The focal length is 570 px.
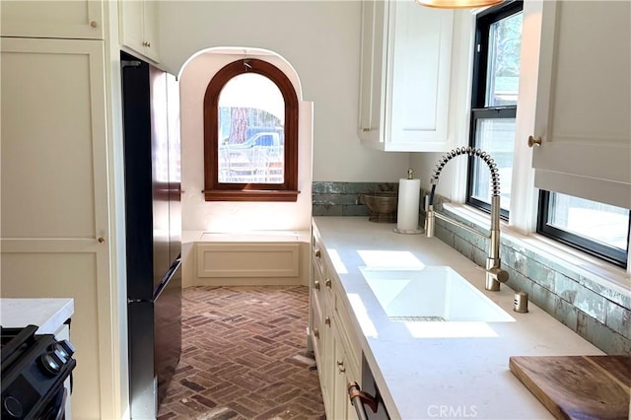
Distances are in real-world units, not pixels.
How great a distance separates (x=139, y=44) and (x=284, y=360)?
7.03ft

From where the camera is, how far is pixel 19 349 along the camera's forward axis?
139 centimetres

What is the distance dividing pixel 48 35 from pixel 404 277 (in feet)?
6.15

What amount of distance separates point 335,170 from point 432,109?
0.93 meters

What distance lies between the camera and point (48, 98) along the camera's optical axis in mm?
2551

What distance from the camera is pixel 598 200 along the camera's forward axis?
3.66 ft

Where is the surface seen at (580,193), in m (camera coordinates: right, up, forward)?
(0.55, 0.03, 1.19)

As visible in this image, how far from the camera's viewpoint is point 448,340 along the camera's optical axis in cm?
159

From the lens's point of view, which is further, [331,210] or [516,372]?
[331,210]

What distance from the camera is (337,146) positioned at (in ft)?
12.4

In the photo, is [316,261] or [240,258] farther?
[240,258]

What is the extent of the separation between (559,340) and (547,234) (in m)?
0.62

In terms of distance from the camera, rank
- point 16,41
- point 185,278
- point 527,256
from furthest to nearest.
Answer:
point 185,278 → point 16,41 → point 527,256

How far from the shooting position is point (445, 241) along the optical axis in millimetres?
3090

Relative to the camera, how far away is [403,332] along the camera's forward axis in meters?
1.66

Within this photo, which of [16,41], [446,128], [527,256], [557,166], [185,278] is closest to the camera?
[557,166]

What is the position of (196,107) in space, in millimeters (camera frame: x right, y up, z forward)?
(-1198, 1029, 5738)

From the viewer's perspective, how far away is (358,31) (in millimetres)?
3621

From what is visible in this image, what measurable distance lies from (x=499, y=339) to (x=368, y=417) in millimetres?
431

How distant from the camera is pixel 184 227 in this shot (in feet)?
19.5

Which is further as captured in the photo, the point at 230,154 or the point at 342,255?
the point at 230,154

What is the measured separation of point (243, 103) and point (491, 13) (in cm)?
350

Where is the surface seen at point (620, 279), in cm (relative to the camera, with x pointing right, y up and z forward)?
(83, -19, 154)
